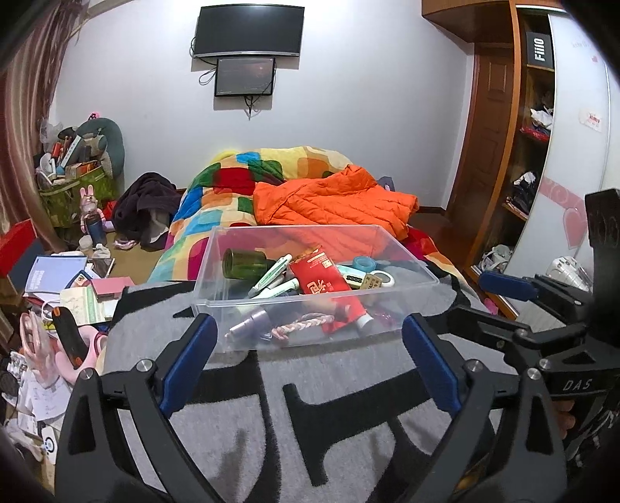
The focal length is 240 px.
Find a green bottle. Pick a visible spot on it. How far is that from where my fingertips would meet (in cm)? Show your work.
Where the fingertips would meet: at (309, 311), depth ≈ 13.1 cm
Green bottle: at (240, 264), depth ≈ 29.8 cm
Ahead = object depth - fingertip depth = 29.8 - 13.1 = 16.7 cm
Right of the fingertips ≈ -9.0 cm
Down from the fingertips ≈ -1.6 cm
Distance = √(ahead² + right² + down²) = √(16.7² + (-9.0)² + (-1.6)²) = 19.0 cm
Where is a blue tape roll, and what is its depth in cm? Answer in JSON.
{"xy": [364, 264], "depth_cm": 38.4}
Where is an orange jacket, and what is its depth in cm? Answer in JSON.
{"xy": [349, 196], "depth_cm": 73.9}
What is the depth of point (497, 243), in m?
1.32
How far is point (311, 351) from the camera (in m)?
0.24
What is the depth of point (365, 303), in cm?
22.5
